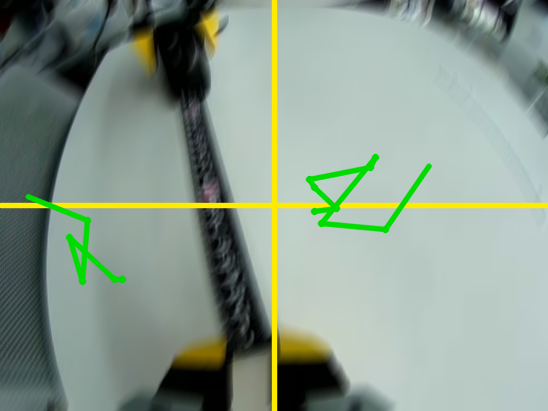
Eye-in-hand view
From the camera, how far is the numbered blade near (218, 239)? 13.1 centimeters
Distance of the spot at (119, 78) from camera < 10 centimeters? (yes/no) No
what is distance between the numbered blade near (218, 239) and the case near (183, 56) 17.6 centimeters
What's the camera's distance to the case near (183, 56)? 17.8 centimeters
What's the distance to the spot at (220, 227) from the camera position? 13.6 centimeters
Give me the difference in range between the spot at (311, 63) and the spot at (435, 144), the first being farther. 6.1 centimeters
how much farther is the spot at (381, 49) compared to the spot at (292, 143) 12.0 centimeters
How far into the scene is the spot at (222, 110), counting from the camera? 21.1 centimeters
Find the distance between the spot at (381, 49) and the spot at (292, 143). 30.6 centimeters
